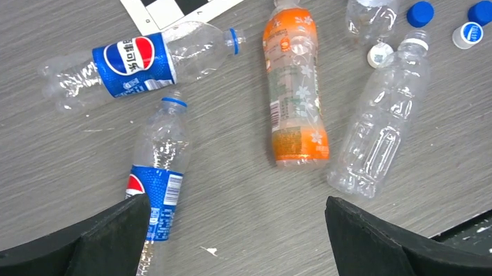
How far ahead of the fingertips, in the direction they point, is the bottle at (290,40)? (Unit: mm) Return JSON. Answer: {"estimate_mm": 230}
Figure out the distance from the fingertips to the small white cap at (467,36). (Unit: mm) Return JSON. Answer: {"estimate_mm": 416}
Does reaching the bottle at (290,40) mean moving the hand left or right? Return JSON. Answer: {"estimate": "right"}
